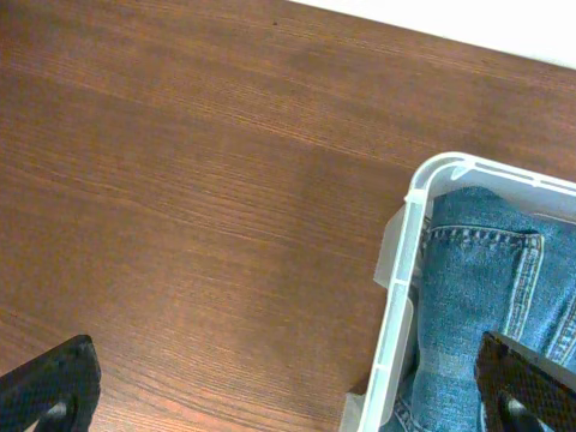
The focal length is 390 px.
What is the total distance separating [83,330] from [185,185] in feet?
0.532

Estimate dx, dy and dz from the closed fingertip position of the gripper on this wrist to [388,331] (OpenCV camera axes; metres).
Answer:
(0.061, 0.036, 0.139)

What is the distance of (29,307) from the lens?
358 millimetres

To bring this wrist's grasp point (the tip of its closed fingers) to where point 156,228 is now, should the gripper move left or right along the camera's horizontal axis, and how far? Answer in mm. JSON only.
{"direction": "left", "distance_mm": 124}

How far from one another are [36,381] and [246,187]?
310 mm

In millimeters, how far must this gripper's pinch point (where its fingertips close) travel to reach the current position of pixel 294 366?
278

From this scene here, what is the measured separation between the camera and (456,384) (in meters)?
0.231

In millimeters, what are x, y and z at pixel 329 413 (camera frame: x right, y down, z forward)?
(37, 177, 347)

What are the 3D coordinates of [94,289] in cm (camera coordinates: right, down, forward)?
(-18.0, 6.8, 36.1)

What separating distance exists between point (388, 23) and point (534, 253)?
0.281m

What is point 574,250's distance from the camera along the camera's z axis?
248mm

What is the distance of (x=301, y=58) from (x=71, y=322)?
1.108 ft

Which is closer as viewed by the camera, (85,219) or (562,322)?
(562,322)

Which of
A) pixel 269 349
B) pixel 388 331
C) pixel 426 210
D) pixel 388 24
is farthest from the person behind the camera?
pixel 388 24

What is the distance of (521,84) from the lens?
1.297 ft

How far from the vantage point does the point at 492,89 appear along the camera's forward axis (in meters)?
0.394

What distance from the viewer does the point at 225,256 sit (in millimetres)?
367

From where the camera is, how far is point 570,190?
24.0 centimetres

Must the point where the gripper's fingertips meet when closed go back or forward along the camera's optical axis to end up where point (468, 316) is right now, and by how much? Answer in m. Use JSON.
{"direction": "forward", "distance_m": 0.144}

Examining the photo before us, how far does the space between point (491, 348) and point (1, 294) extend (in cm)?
41.5

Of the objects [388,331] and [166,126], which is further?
[166,126]

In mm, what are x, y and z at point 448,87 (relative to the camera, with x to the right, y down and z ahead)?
(163, -132, 394)

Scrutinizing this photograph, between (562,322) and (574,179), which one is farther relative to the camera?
(574,179)

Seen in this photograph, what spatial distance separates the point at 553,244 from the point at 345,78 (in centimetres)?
24.4

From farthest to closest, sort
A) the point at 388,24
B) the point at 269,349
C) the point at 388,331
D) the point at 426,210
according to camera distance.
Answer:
1. the point at 388,24
2. the point at 269,349
3. the point at 426,210
4. the point at 388,331

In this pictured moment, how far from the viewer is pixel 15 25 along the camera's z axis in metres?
0.401

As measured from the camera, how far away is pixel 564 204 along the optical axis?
252 millimetres
